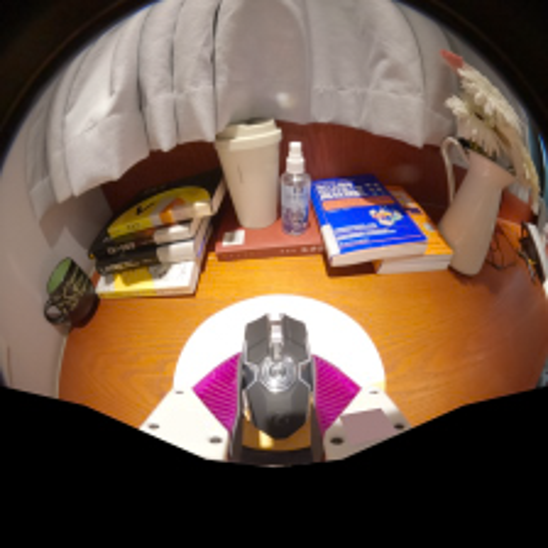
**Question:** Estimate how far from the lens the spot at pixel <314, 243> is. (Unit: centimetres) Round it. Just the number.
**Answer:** 31

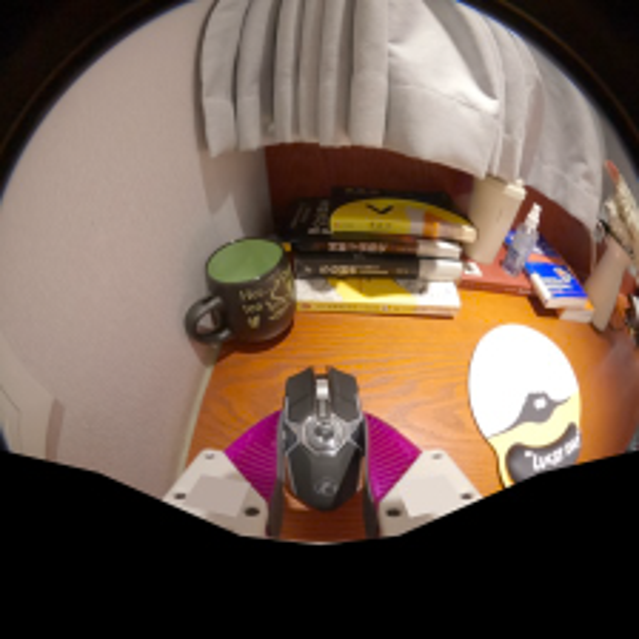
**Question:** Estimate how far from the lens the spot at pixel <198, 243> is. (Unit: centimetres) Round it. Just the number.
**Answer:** 22

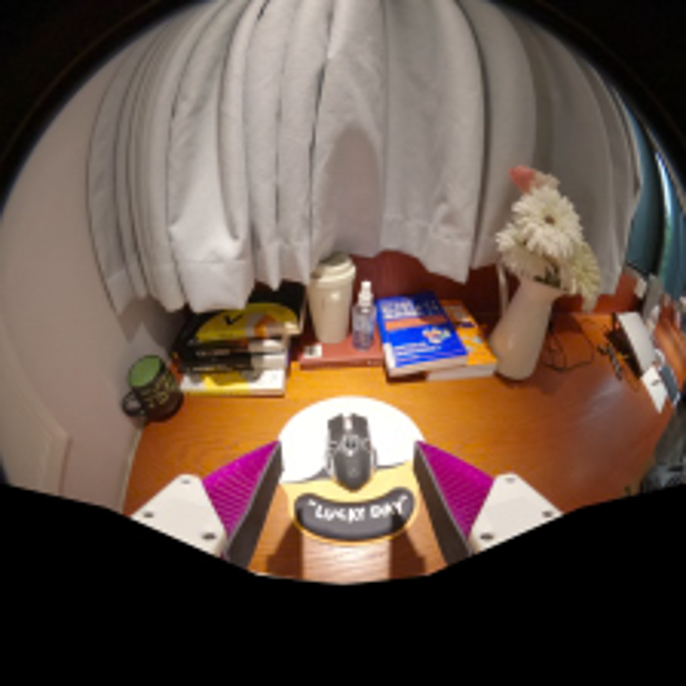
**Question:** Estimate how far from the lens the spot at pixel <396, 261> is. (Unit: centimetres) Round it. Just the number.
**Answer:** 56

